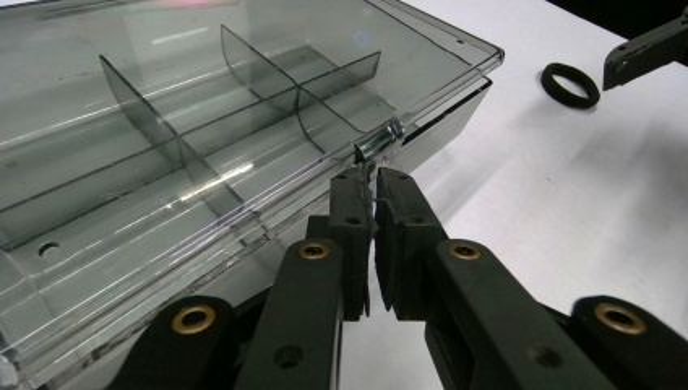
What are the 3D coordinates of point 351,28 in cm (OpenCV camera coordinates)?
(0.4, -9.3, 19.7)

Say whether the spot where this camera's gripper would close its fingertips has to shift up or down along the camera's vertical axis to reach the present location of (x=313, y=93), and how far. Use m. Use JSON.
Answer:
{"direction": "up", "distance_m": 0.052}

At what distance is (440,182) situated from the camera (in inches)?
7.01

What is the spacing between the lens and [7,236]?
4.52 inches

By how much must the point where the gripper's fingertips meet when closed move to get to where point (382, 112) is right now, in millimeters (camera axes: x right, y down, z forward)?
(12, -48, 88)

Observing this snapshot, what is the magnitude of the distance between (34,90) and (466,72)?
0.587 ft

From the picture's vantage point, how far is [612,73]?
19.7 cm

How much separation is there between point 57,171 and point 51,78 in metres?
0.04

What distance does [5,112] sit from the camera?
141 millimetres

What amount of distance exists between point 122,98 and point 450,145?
164mm

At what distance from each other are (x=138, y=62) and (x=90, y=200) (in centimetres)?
7.4

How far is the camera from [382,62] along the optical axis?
19.4cm

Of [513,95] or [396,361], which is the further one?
[513,95]

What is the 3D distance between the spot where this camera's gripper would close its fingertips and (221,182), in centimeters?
5.4

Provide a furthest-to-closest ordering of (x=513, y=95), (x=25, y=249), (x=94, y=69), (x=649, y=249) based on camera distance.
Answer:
(x=513, y=95)
(x=649, y=249)
(x=94, y=69)
(x=25, y=249)

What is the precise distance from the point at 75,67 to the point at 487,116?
0.22 metres

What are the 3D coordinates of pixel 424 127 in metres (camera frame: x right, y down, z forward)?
(0.028, -0.023, 0.121)

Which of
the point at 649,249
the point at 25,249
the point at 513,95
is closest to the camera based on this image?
the point at 25,249

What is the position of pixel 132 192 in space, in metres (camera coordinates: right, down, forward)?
(-0.083, -0.001, 0.137)

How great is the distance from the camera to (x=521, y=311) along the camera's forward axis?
5.6 centimetres

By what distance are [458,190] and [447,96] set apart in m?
0.06

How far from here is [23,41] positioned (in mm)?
127

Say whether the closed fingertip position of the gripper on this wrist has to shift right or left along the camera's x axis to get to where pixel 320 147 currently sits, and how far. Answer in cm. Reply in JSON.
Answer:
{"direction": "left", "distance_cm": 2.2}

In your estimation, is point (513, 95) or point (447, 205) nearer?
point (447, 205)

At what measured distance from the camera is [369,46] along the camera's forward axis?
19.5 cm

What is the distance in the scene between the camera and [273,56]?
8.38 inches
